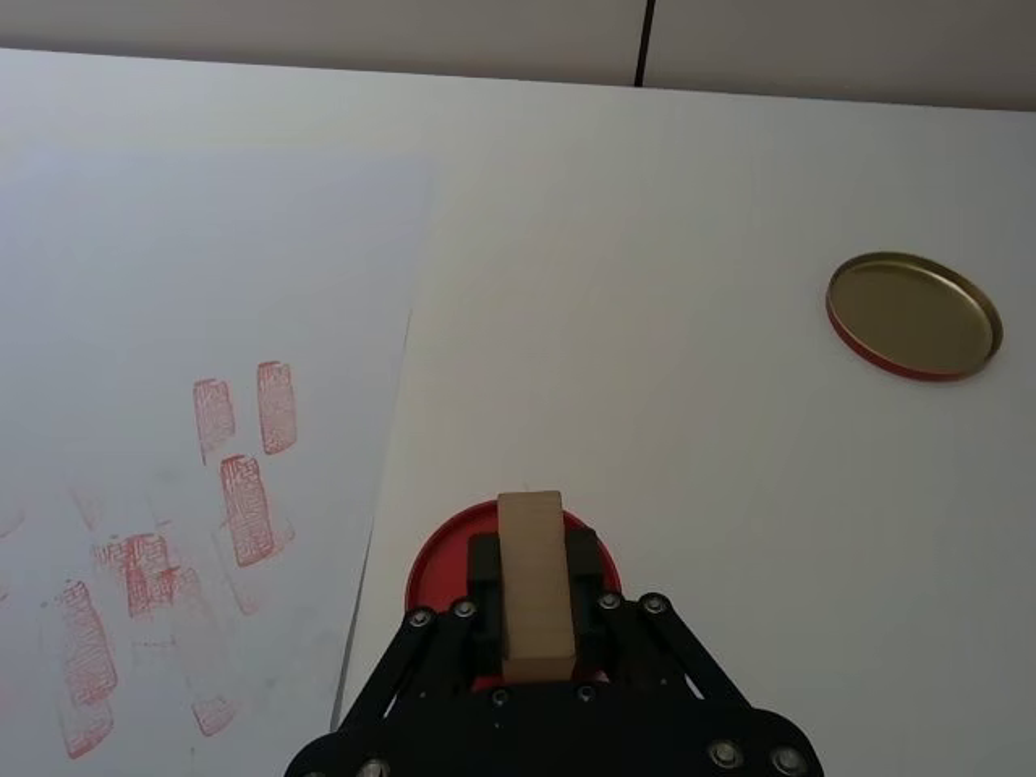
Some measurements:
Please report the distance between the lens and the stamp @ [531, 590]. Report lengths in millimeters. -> The stamp @ [531, 590] sits about 159 mm away.
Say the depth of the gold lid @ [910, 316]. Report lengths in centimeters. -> The gold lid @ [910, 316] sits about 24.7 cm away.
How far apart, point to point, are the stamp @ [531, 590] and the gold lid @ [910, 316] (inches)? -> 7.5 in
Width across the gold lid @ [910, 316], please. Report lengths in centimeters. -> Looks like 6.5 cm.
